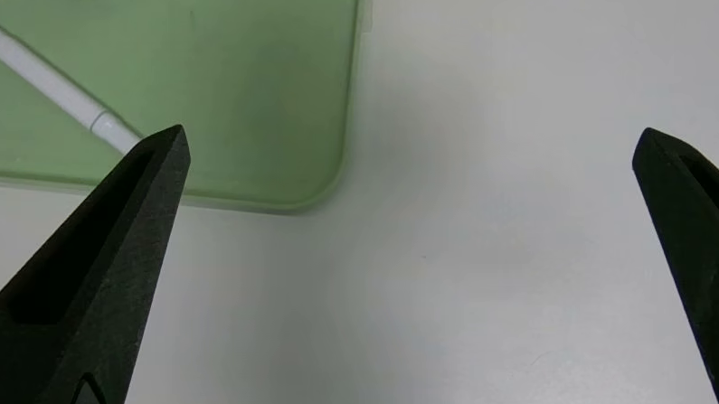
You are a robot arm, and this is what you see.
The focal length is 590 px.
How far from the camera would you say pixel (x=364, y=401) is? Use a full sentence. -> Pixel (x=364, y=401) lies at roughly 32.8 cm from the camera.
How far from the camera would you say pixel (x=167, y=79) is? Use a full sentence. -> Pixel (x=167, y=79) lies at roughly 35.7 cm from the camera.
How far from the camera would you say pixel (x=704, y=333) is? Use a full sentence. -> Pixel (x=704, y=333) lies at roughly 8.9 cm from the camera.
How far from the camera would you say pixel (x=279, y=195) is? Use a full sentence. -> Pixel (x=279, y=195) lies at roughly 34.2 cm from the camera.
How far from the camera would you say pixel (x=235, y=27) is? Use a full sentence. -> Pixel (x=235, y=27) lies at roughly 35.4 cm from the camera.
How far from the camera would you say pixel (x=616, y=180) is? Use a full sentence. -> Pixel (x=616, y=180) lies at roughly 31.9 cm from the camera.
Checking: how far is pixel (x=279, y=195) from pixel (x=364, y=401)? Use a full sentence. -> Between pixel (x=279, y=195) and pixel (x=364, y=401), the distance is 12.5 cm.
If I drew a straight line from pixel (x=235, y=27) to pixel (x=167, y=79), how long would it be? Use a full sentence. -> The vector from pixel (x=235, y=27) to pixel (x=167, y=79) has a length of 5.3 cm.
